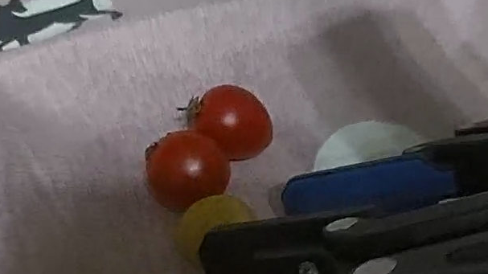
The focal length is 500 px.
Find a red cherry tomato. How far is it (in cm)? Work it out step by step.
Location: (188, 166)
Opposite edges: (148, 184), (222, 151)
Apparent size = √((222 - 148)² + (184 - 151)²) = 81 px
Actual size ≈ 2.8 cm
Depth = focal length · actual size / apparent size = 500 · 2.8 / 81 = 17.3 cm
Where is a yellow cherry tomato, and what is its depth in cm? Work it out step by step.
Location: (219, 210)
Opposite edges: (177, 248), (239, 199)
Apparent size = √((239 - 177)² + (248 - 199)²) = 79 px
Actual size ≈ 2.5 cm
Depth = focal length · actual size / apparent size = 500 · 2.5 / 79 = 15.8 cm
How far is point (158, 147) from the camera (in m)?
0.169
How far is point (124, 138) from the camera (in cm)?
18.6
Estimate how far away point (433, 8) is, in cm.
22.7
